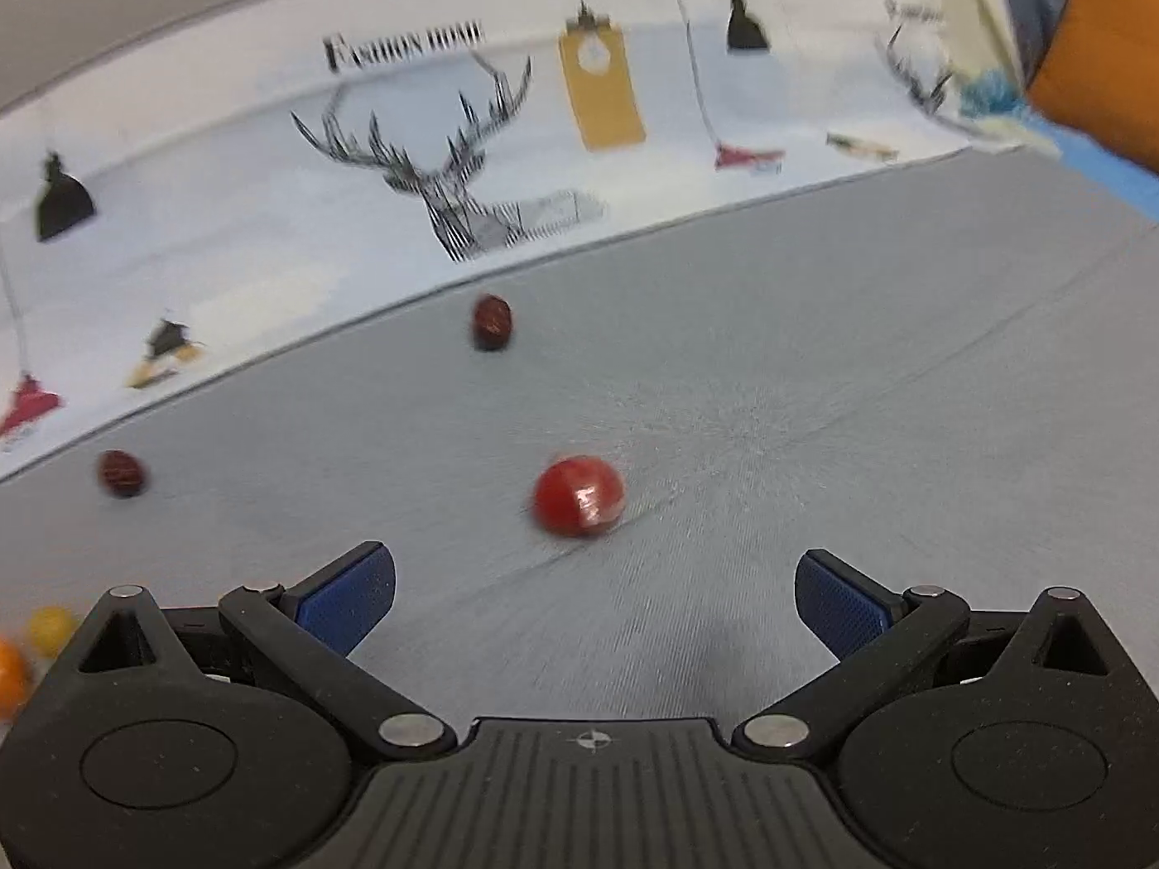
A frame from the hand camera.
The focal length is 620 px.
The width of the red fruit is 3.4 centimeters.
